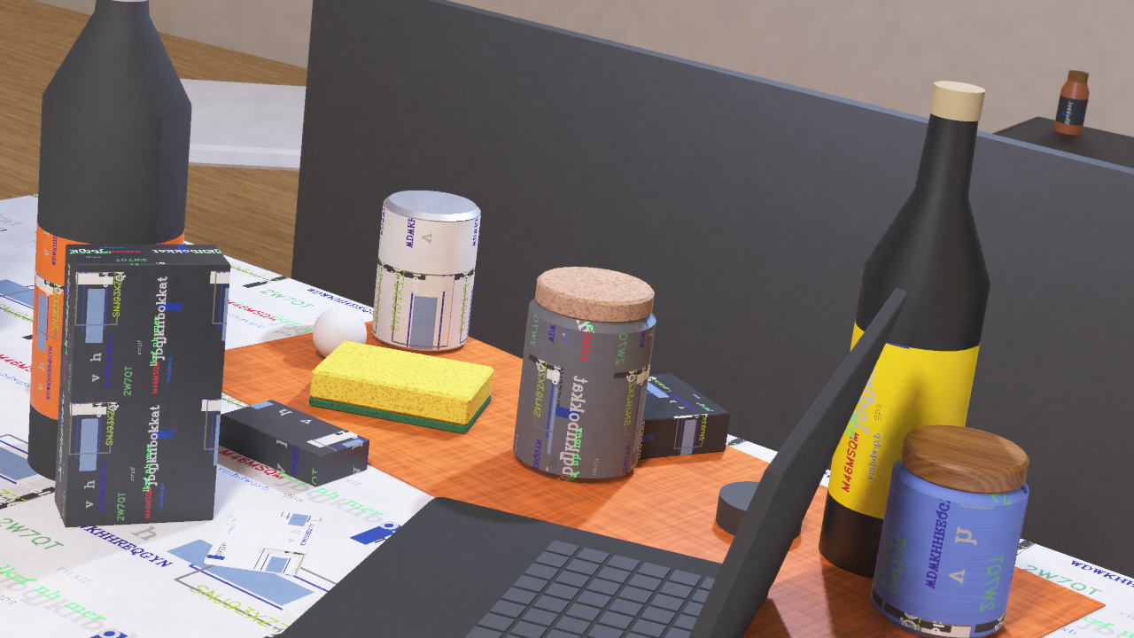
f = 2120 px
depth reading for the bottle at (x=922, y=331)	1.25 m
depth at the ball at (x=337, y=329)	1.55 m
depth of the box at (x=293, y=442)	1.35 m
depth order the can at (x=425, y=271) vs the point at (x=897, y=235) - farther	the can at (x=425, y=271)
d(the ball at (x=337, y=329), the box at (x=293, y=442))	0.21 m
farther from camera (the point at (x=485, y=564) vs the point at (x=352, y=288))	the point at (x=352, y=288)
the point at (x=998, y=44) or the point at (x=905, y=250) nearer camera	the point at (x=905, y=250)
